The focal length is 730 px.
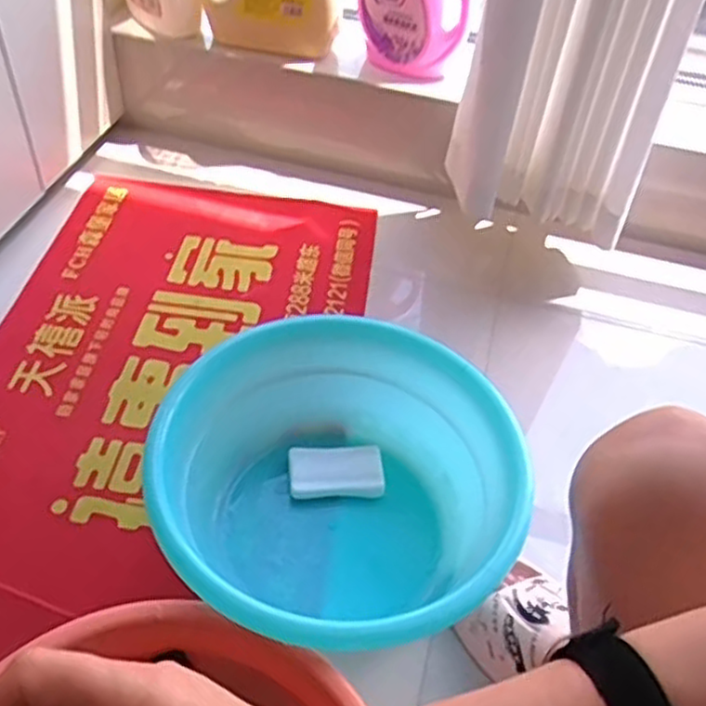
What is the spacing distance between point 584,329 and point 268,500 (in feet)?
1.949

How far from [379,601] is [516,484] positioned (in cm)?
19.8

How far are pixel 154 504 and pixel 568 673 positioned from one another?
1.532ft

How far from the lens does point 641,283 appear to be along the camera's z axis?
1.199m

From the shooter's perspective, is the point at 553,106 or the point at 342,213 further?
the point at 342,213

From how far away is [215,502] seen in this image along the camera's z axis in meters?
0.798

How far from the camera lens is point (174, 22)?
1307 millimetres

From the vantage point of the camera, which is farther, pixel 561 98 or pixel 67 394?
pixel 561 98

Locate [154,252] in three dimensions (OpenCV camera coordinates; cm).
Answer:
(-32.1, -16.3, 117.9)

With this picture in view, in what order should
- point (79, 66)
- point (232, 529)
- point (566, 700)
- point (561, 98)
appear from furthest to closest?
point (79, 66), point (561, 98), point (232, 529), point (566, 700)

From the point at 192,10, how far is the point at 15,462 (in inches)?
33.51

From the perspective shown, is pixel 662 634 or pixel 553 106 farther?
pixel 553 106

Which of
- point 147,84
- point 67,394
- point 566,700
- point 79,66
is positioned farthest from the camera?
point 147,84

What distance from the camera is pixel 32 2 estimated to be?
3.569ft

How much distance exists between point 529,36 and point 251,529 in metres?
0.783

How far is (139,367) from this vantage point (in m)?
0.988

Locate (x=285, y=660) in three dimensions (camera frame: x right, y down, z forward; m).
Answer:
(-0.056, 0.256, 0.607)

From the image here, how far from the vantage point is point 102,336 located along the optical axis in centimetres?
102.4

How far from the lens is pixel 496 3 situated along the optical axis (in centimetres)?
98.4

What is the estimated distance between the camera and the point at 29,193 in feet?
3.870

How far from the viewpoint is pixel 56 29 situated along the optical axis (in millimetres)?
1164

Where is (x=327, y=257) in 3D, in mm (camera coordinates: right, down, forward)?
(-42, -156, 1190)

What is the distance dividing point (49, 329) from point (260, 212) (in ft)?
1.381
